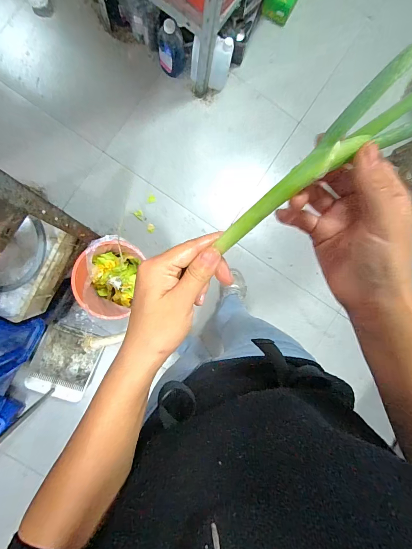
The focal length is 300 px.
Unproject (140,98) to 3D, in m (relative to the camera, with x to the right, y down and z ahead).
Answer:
(-0.284, -0.759, 1.290)

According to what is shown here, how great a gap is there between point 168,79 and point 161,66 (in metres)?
0.059

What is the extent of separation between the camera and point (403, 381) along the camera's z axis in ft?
0.748

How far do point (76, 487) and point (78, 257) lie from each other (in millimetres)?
787

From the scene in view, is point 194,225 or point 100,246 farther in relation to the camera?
point 194,225

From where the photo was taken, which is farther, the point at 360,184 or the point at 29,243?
the point at 29,243

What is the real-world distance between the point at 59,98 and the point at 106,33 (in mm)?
365

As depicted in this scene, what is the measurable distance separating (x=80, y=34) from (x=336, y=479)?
169.3cm

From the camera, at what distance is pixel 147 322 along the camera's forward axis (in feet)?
0.741

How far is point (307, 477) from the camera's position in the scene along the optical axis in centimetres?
29.7

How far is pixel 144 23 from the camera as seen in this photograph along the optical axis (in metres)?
1.130

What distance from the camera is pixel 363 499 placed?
10.81 inches

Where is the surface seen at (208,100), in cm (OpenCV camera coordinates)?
(1.2, -73.4, 126.2)

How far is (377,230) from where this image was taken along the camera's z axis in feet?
0.620

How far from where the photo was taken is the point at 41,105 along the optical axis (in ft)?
3.956

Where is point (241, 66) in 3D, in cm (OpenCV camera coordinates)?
(15.1, -88.6, 127.7)

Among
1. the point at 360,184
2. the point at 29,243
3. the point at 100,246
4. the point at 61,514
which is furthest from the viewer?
the point at 100,246

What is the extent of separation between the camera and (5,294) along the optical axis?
0.746 meters

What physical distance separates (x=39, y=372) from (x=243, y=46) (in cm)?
153.1

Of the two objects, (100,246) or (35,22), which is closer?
(100,246)

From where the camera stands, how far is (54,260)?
2.570ft

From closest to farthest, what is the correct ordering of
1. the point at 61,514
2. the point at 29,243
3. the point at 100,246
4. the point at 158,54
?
the point at 61,514 → the point at 29,243 → the point at 100,246 → the point at 158,54

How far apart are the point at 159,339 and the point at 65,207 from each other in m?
1.135
